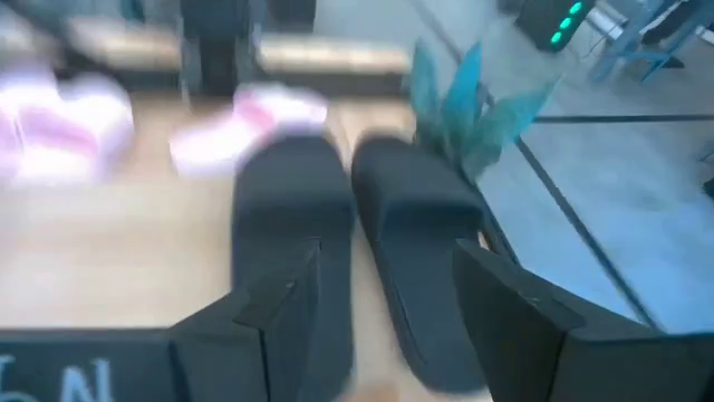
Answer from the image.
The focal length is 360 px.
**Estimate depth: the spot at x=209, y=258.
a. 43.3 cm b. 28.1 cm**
b

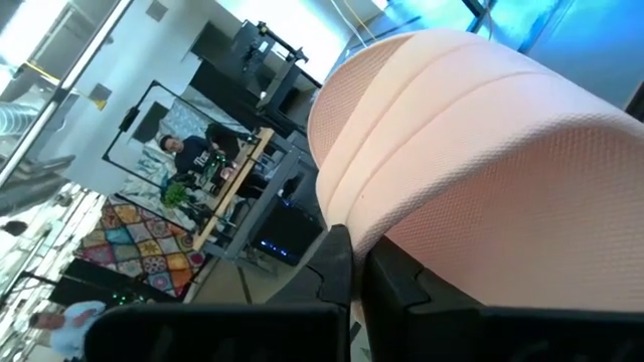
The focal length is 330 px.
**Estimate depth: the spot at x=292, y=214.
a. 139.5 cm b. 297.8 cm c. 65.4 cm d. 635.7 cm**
b

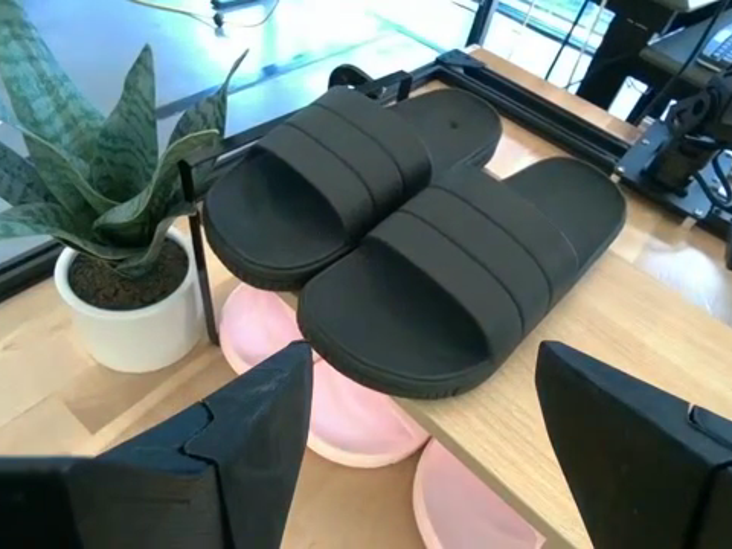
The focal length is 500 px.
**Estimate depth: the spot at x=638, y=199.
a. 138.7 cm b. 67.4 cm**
b

